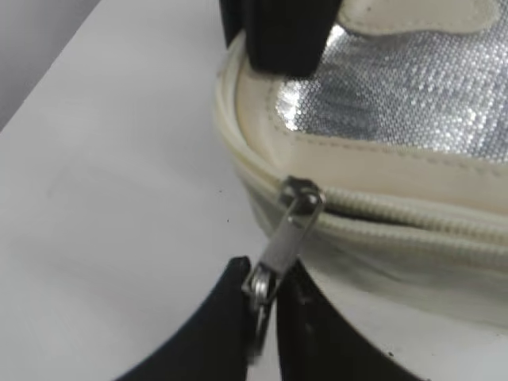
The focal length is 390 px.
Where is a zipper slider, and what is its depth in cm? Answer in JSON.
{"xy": [302, 196], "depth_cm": 9.0}
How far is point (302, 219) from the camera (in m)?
0.091
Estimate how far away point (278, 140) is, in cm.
10.4
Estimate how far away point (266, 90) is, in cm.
11.0
